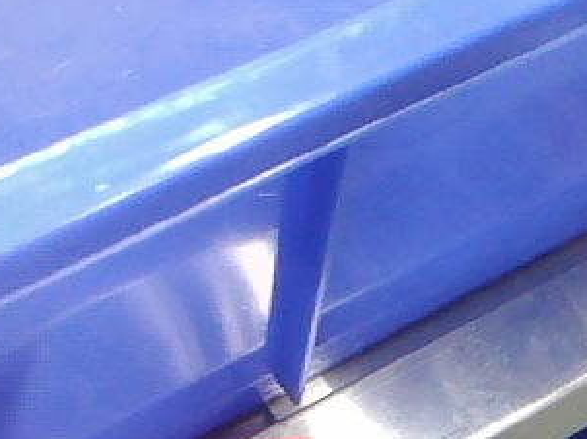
From where this photo was taken, how far away is point 434,329? Measure in cm. Tell me briefly.
32.7 cm.
From where this photo was taken, how far away is point 411,204? Measure in cm. Tell me briefly.
About 26.0 cm.
Is point 214,45 more in the foreground than point 381,33?
No
Work out how far point 172,166 is from the camera's viewpoint. Measure in cm. Tell me briefly.
Somewhere near 16.9 cm.
Between point 490,96 and point 473,47, which is further from where the shot was taken? Answer in a sentence.
The more distant is point 490,96.
Estimate, in the real 3D scene, the distance from point 473,47 to point 490,96. Measure in cm. Tell me briefly.
About 5.1 cm.
Q: distance between point 411,204 and point 214,45? Measure in cm. Tell me briefly.
About 18.0 cm apart.
